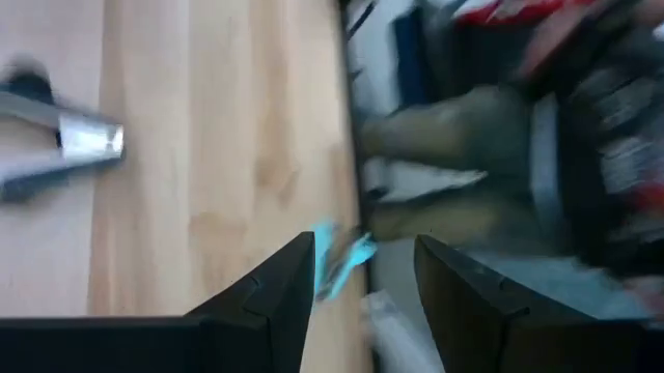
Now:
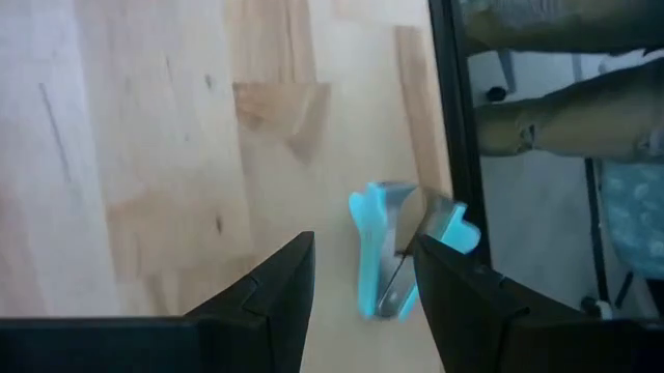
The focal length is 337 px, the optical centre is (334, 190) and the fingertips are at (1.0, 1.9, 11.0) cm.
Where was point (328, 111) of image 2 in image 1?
[297, 185]
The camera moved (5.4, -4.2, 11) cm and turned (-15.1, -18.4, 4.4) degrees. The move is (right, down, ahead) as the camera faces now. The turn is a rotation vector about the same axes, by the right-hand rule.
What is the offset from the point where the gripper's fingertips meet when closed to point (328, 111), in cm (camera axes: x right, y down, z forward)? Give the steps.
Same point in image 1: (297, 185)
Lens distortion: small
With the camera's turn undone = (297, 185) rotated by (15.1, 18.4, -4.4) degrees = (404, 91)
Disparity in x = 404 - 328 = 76 px
Pixels from centre = 404 - 334 = 70 px
Depth = (focal length * move right - pixels from centre * move ahead) / disparity = (337 * 5.4 - 70 * 11) / 76 = (1819.8 - 770) / 76 = 1049.8 / 76 = 13.8 cm
Right of the camera = (x - centre x) * depth / focal length = (328 - 334) * 13.8 / 337 = -0.2 cm
Down from the camera = (y - centre y) * depth / focal length = (111 - 190) * 13.8 / 337 = -3.2 cm
Offset = (right, down, depth) - fingertips = (-0.2, -3.2, 13.8) - (1.0, 1.9, 11.0) = (-1.2, -5.1, 2.8) cm
Between the fingers? no
